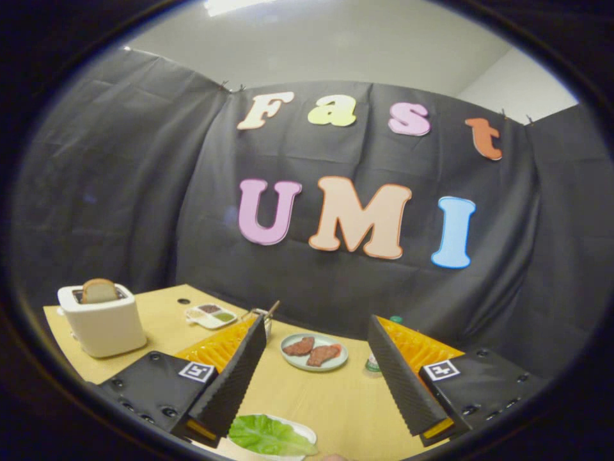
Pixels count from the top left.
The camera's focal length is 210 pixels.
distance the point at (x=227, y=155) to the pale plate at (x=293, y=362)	103.2 cm.
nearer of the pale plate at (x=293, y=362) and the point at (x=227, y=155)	The pale plate at (x=293, y=362).
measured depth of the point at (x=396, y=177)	71.1 cm.
